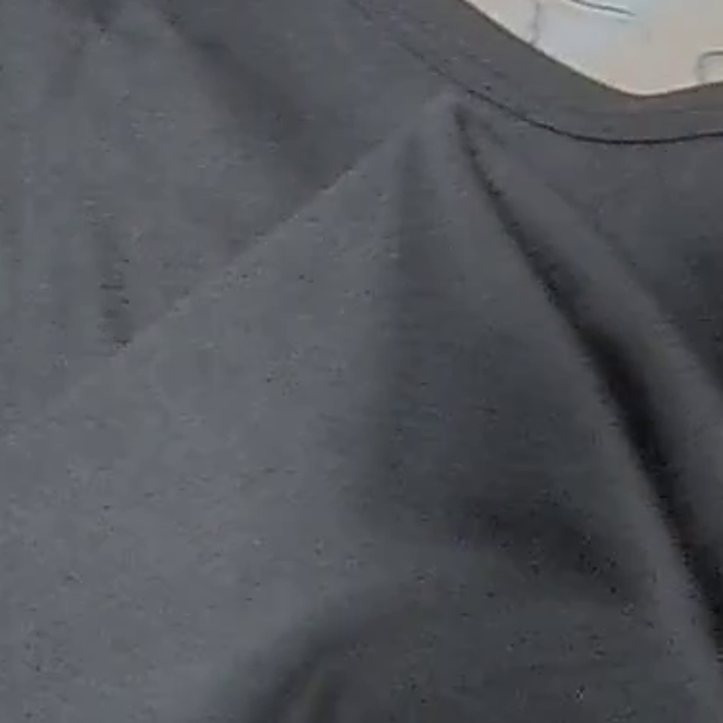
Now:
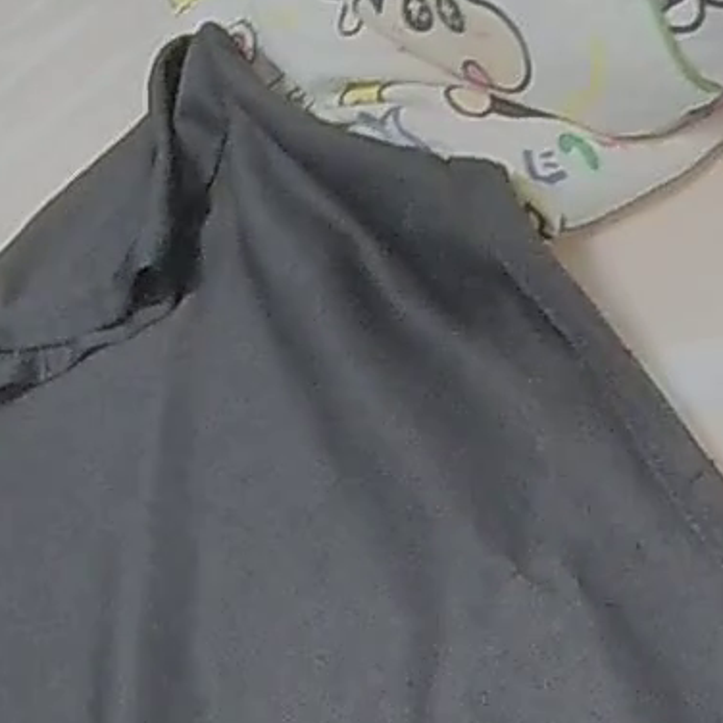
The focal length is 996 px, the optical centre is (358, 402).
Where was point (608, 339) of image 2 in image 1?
out of view
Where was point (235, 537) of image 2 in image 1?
out of view
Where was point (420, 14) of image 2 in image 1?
out of view
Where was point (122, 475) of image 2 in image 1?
out of view
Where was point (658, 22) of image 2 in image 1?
out of view
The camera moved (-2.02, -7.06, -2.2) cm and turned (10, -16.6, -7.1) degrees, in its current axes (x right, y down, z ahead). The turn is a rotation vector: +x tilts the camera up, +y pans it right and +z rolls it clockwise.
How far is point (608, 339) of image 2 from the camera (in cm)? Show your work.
Match in image 1: out of view, so can't triangulate
Depth ≈ 19.8 cm
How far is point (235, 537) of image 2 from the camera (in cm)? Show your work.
Match in image 1: out of view, so can't triangulate
Depth ≈ 24.3 cm
